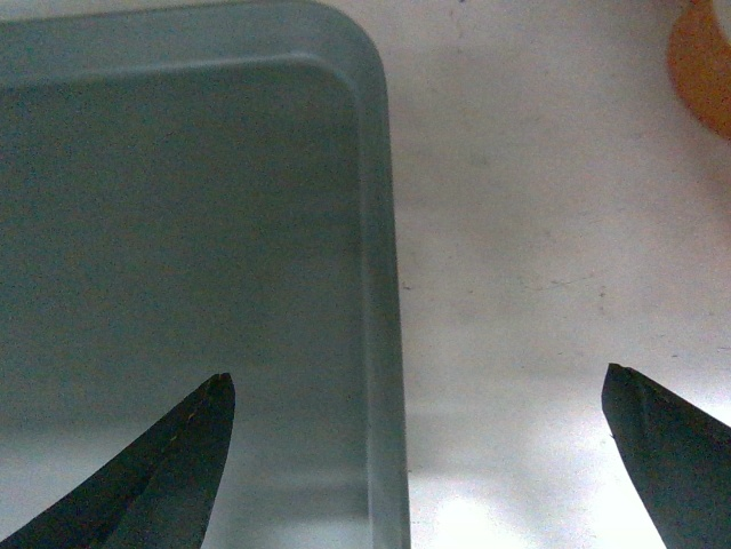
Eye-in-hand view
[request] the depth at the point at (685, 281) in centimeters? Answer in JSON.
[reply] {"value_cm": 12.8}
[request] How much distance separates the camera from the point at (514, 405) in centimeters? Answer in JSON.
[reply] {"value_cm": 12.1}
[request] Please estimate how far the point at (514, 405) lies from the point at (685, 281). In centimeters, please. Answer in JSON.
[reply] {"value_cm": 6.1}
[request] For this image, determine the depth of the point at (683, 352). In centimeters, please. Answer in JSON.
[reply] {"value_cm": 12.5}
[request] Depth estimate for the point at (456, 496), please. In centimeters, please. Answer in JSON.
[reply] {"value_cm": 11.6}
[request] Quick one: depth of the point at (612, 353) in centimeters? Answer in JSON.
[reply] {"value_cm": 12.4}
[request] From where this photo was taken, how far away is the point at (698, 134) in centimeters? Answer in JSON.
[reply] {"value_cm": 13.1}
